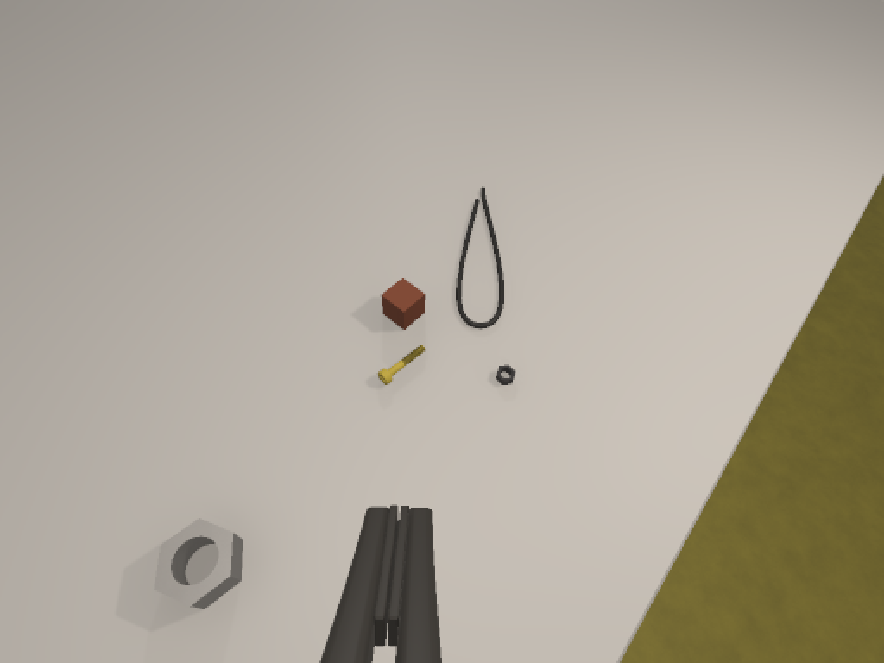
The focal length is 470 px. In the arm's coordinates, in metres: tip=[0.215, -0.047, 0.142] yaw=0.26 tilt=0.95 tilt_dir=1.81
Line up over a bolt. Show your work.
Bolt: at (399, 365)
Spot straight below the gripper: (405, 587)
Gap right in the image ≈ -0.011 m
Gap up in the image ≈ 0.144 m
Image right, in the arm's axes = (cos(yaw), sin(yaw)) = (cos(0.26), sin(0.26)) = (0.966, 0.257)
Image up, in the arm's axes = (-sin(yaw), cos(yaw)) = (-0.257, 0.966)
Move = gap right × image right + gap up × image up = -0.011 × (0.966, 0.257) + 0.144 × (-0.257, 0.966) = (-0.048, 0.136) m
New position = tip + move = (0.215, -0.047) + (-0.048, 0.136) = (0.167, 0.089) m
Length of the move = √((-0.048)² + 0.136²) = 0.144 m
Lined up to begin with (within 0.02 m)? 0.144 ≥ 0.02, so no
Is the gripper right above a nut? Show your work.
Nut: at (182, 555)
Spot straight below the gripper: (405, 587)
Gap right in the image ≈ -0.126 m
Gap up in the image ≈ 0.013 m
Image right, in the arm's axes = (cos(yaw), sin(yaw)) = (cos(0.26), sin(0.26)) = (0.966, 0.257)
Image up, in the arm's axes = (-sin(yaw), cos(yaw)) = (-0.257, 0.966)
Move = gap right × image right + gap up × image up = -0.126 × (0.966, 0.257) + 0.013 × (-0.257, 0.966) = (-0.125, -0.020) m
New position = tip + move = (0.215, -0.047) + (-0.125, -0.020) = (0.090, -0.067) m
Length of the move = √((-0.125)² + (-0.020)²) = 0.127 m
Lined up (within 0.02 m)? 0.127 ≥ 0.02, so no
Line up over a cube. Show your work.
Cube: at (403, 303)
Spot straight below the gripper: (405, 587)
Gap right in the image ≈ -0.012 m
Gap up in the image ≈ 0.189 m
Image right, in the arm's axes = (cos(yaw), sin(yaw)) = (cos(0.26), sin(0.26)) = (0.966, 0.257)
Image up, in the arm's axes = (-sin(yaw), cos(yaw)) = (-0.257, 0.966)
Move = gap right × image right + gap up × image up = -0.012 × (0.966, 0.257) + 0.189 × (-0.257, 0.966) = (-0.060, 0.179) m
New position = tip + move = (0.215, -0.047) + (-0.060, 0.179) = (0.155, 0.132) m
Length of the move = √((-0.060)² + 0.179²) = 0.189 m
Lined up to begin with (within 0.02 m)? 0.189 ≥ 0.02, so no
